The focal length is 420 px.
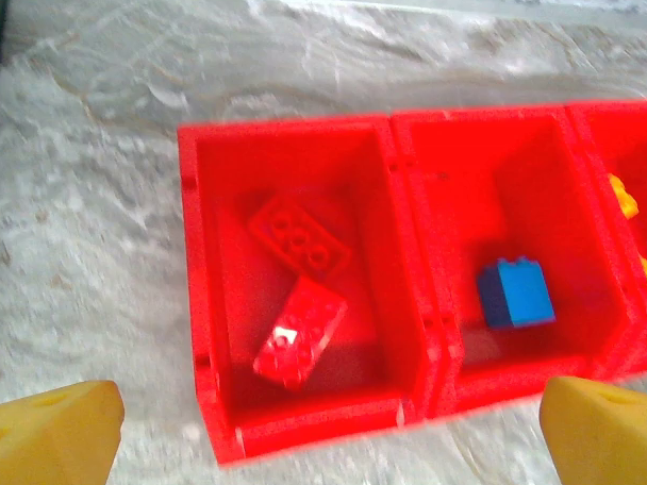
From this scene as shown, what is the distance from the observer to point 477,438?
0.277 metres

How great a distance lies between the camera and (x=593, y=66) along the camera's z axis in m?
0.392

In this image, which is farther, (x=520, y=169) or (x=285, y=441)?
(x=520, y=169)

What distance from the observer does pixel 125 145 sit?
29.7cm

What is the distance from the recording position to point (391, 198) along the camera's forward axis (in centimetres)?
23.2

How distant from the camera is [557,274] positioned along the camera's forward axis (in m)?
0.280

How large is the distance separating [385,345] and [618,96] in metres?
0.332

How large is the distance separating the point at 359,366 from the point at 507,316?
10.2cm

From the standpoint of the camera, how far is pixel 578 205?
256mm

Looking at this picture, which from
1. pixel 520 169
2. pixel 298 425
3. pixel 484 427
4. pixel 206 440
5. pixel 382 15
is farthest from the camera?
pixel 382 15

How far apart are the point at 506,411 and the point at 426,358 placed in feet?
0.393

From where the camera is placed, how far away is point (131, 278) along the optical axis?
0.272 metres

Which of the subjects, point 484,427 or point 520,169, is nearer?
point 484,427

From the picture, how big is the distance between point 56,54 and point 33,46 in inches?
0.70

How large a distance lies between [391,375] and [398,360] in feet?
0.075

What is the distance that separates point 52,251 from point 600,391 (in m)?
0.299

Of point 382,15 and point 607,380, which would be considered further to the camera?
point 382,15

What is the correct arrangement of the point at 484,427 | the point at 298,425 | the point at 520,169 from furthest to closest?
1. the point at 520,169
2. the point at 484,427
3. the point at 298,425

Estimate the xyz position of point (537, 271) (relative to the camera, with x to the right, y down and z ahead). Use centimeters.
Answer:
(14.5, 2.0, 28.1)

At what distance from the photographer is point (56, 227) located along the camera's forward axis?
274 mm

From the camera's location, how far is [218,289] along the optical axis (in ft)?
0.818

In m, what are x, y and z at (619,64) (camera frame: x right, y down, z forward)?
(0.284, -0.171, 0.397)

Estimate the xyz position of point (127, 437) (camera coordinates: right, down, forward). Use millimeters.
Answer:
(-117, 116, 245)
